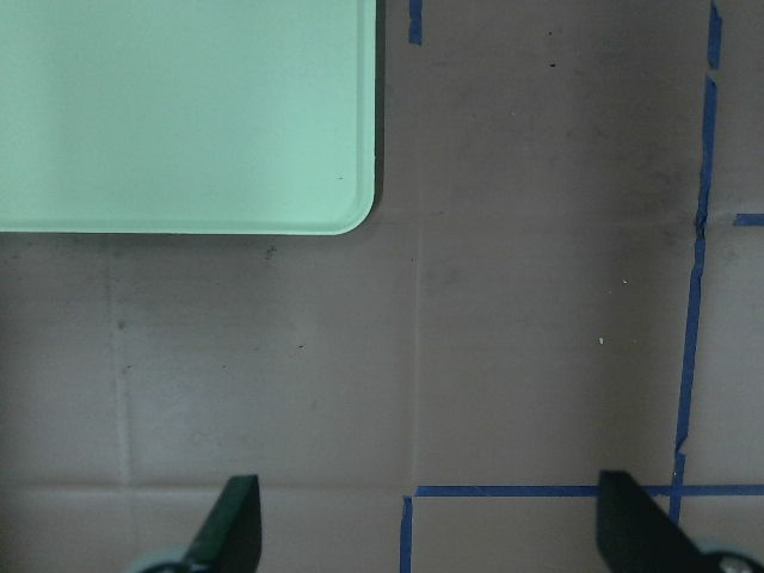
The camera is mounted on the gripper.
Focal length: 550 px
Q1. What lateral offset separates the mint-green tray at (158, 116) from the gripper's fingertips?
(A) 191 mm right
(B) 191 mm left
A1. B

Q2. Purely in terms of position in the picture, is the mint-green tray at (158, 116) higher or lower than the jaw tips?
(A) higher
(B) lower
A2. A

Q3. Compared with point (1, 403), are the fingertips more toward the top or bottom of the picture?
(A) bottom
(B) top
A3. A

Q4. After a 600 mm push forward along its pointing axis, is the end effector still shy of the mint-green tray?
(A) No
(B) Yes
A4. A

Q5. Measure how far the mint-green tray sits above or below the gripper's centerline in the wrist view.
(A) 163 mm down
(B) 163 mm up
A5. B

